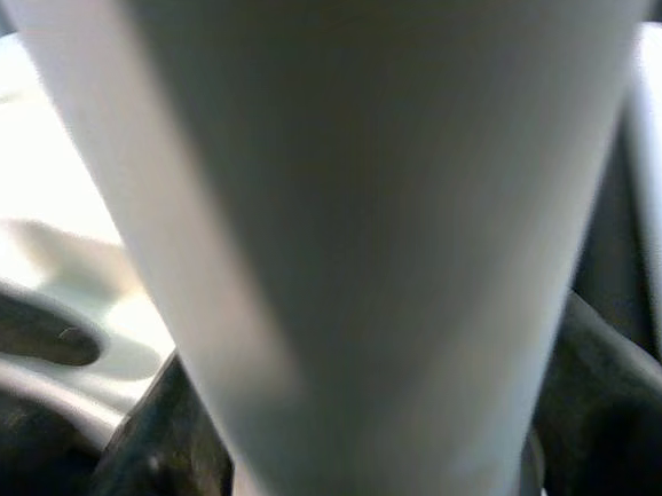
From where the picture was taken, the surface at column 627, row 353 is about 0.06 metres away.
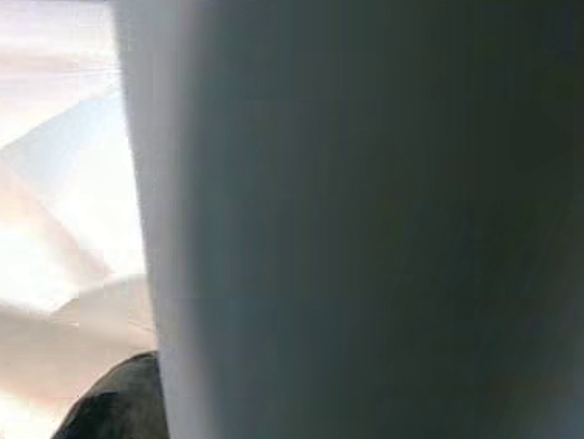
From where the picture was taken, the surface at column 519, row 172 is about 0.06 metres away.
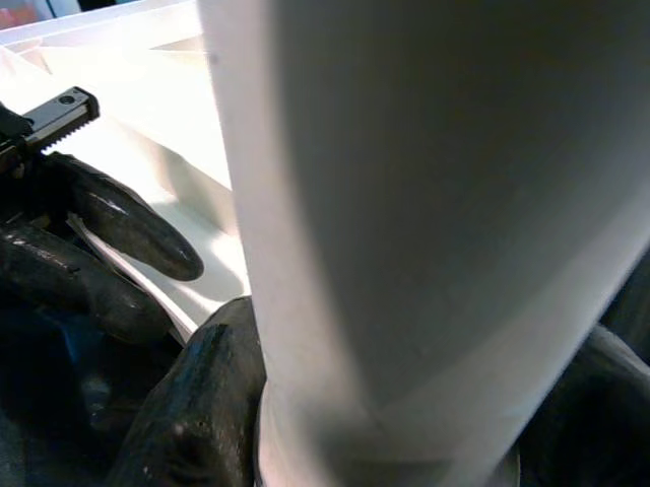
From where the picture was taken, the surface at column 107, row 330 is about 0.14 metres away.
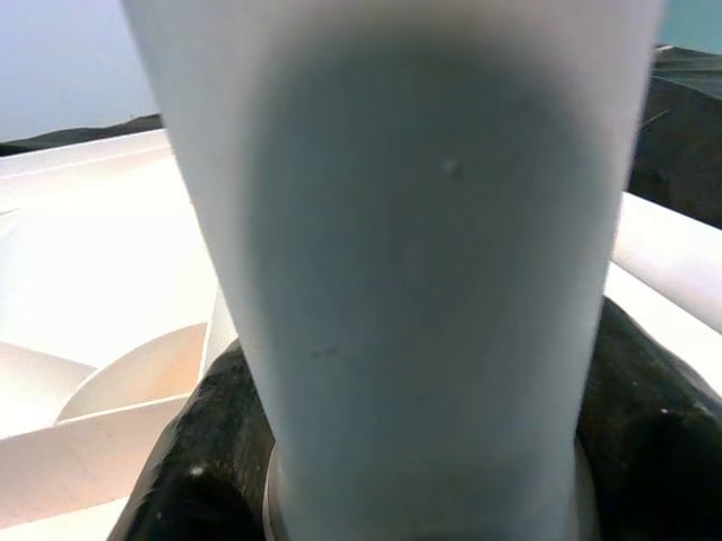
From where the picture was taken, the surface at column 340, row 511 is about 0.06 metres away.
